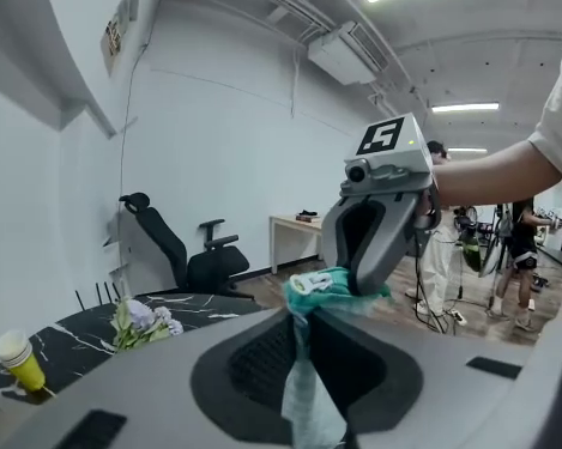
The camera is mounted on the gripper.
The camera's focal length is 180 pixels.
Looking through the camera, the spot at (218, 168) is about 1.70 metres away.
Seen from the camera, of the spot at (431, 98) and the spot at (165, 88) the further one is the spot at (431, 98).
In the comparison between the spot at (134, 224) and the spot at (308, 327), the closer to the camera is the spot at (308, 327).
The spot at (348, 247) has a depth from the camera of 0.14 metres.
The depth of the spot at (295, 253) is 2.55 metres.
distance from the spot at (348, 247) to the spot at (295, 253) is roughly 2.44 metres
